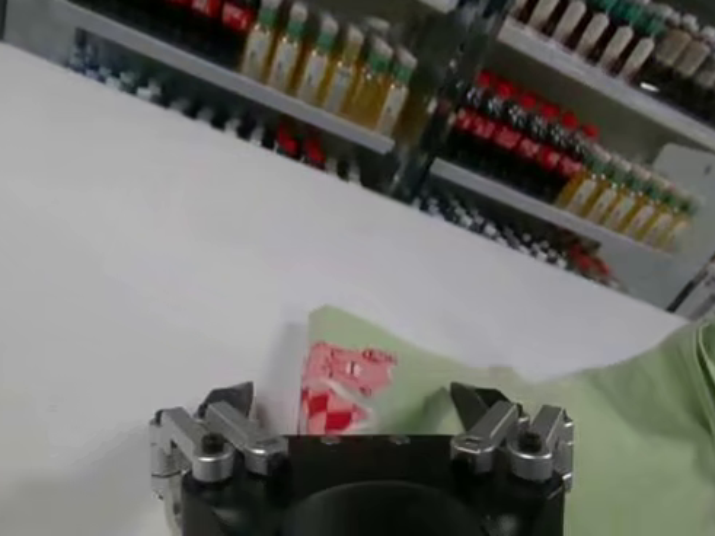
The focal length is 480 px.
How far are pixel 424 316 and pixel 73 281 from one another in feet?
0.828

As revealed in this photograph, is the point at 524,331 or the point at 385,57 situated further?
the point at 385,57

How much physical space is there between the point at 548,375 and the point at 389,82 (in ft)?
3.286

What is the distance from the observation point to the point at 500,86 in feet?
4.226

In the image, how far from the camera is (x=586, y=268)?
60.70 inches

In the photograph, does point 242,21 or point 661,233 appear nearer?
point 242,21

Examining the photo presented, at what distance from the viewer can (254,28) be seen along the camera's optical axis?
3.690ft

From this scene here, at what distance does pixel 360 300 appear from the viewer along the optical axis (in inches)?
14.44

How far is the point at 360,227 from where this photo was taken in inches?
19.18

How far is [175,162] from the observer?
418mm

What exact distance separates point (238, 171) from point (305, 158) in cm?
84.9

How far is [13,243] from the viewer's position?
249mm

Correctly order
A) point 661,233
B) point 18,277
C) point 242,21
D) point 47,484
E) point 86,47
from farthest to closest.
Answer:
point 661,233
point 86,47
point 242,21
point 18,277
point 47,484

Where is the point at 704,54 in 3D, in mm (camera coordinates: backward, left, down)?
(-1310, -897, -553)

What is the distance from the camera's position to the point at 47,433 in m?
0.177

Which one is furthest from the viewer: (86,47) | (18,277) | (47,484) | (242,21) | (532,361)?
(86,47)

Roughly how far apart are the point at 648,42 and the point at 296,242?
1.305m

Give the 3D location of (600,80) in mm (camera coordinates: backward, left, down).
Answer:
(-1287, -627, -484)

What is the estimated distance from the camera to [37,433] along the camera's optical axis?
0.175 meters

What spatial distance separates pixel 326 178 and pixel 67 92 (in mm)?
276

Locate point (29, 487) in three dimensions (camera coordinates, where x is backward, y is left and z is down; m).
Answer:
(-0.159, 0.115, 0.077)

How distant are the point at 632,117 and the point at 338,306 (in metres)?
1.720
